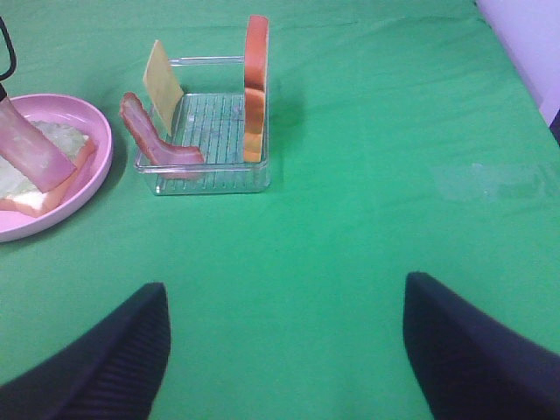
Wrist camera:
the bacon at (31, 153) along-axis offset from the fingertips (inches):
12.9
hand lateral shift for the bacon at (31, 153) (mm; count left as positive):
+239
